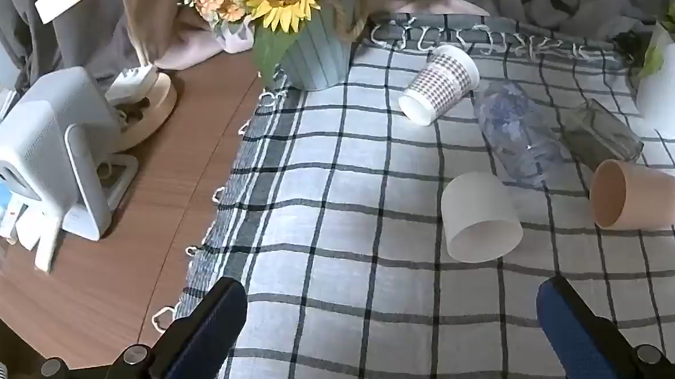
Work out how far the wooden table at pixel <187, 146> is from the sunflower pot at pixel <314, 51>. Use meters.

0.227 m

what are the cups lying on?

they're lying on a checked cloth.

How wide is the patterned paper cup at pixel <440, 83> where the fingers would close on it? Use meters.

0.061 m

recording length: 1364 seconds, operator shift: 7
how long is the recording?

the recording is 1364 seconds long.

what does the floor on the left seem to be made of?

it looks like it's made of wood.

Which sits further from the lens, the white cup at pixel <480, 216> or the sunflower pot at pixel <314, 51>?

The sunflower pot

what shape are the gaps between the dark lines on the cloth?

they're roughly rectangular.

